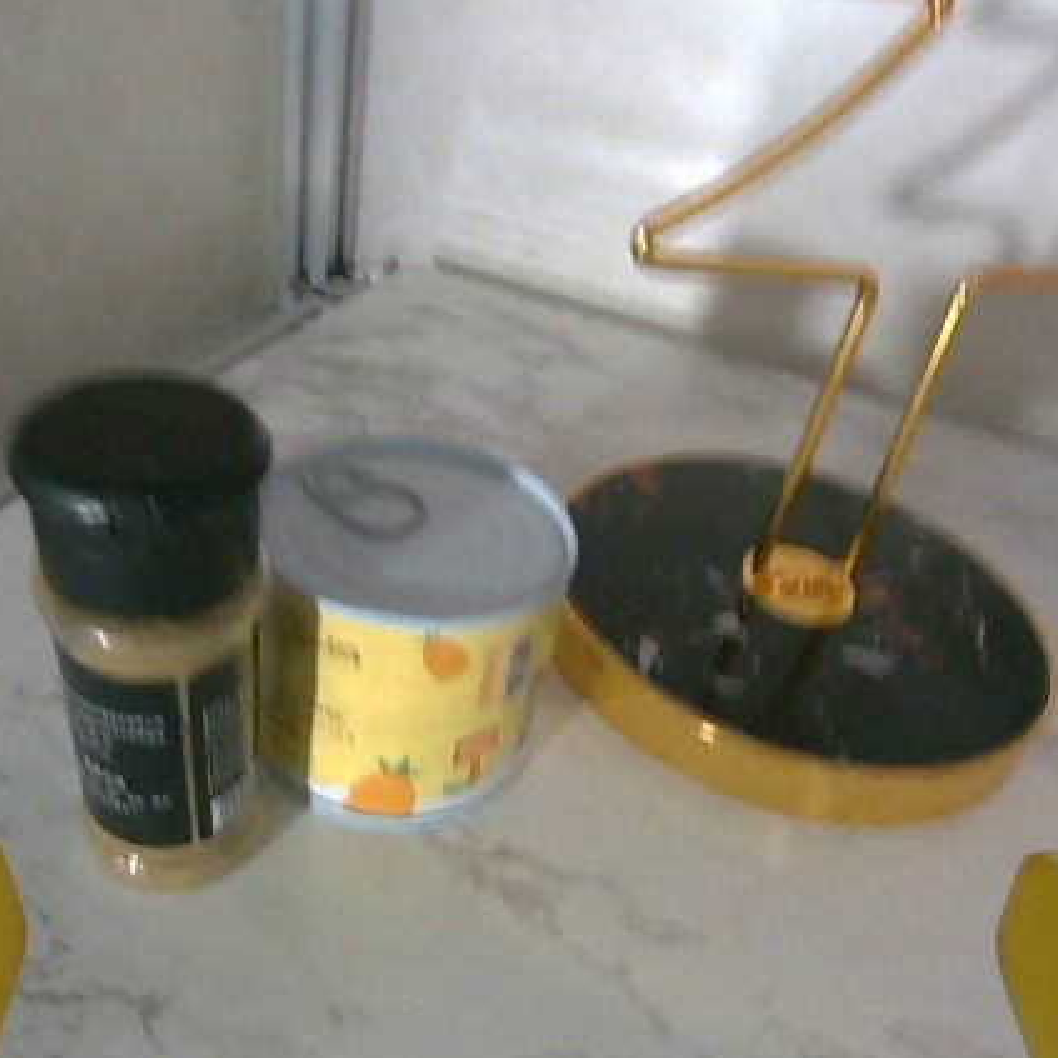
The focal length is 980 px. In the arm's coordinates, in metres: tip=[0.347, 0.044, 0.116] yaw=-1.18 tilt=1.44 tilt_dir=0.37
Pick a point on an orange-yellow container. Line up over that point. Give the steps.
Orange-yellow container: at (421, 556)
Going straight down, the gripper lands: below the image
Error right in the image ~ -0.014 m
Error up in the image ~ 0.119 m
Image right, in the arm's axes = (cos(yaw), sin(yaw)) = (cos(-1.18), sin(-1.18)) = (0.381, -0.925)
Image up, in the arm's axes = (-sin(yaw), cos(yaw)) = (0.925, 0.381)
Move = error right * image right + error up * image up = -0.014 * (0.381, -0.925) + 0.119 * (0.925, 0.381) = (0.105, 0.058) m
Goal = tip + move = (0.347, 0.044) + (0.105, 0.058) = (0.452, 0.102) m
Distance to move = sqrt(0.105**2 + 0.058**2) = 0.120 m
Lined up already (within 0.02 m)? 0.120 >= 0.02, so no
